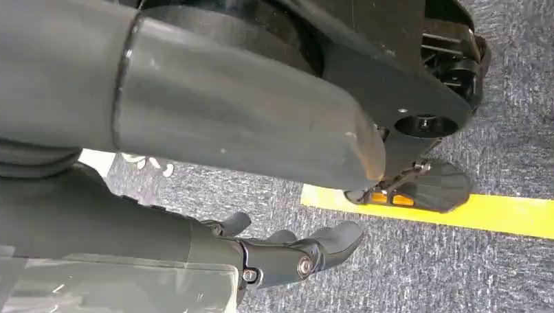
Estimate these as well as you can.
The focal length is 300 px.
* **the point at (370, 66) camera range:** 187 millimeters
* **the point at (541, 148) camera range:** 485 millimeters
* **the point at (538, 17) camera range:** 540 millimeters
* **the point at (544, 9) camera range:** 539 millimeters
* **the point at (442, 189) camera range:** 541 millimeters
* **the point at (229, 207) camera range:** 886 millimeters
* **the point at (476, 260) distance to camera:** 496 millimeters
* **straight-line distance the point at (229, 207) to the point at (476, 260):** 620 millimeters
